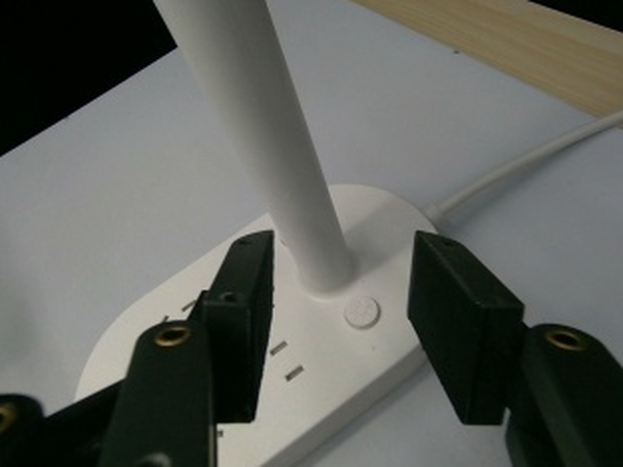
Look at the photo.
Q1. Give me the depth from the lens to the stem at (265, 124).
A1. The stem at (265, 124) is at a depth of 11.2 cm.

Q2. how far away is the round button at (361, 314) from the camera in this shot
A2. In this image, the depth of the round button at (361, 314) is roughly 17.6 cm.

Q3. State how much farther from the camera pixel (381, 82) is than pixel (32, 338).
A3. The depth of pixel (381, 82) exceeds that of pixel (32, 338) by 4.7 cm.

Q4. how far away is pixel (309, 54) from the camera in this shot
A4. Pixel (309, 54) is at a depth of 33.7 cm.

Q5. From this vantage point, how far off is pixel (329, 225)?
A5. The depth of pixel (329, 225) is 15.5 cm.

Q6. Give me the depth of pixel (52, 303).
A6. The camera depth at pixel (52, 303) is 26.4 cm.

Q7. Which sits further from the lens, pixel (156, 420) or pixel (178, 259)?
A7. In this photo, of pixel (178, 259) and pixel (156, 420), the more distant one is pixel (178, 259).

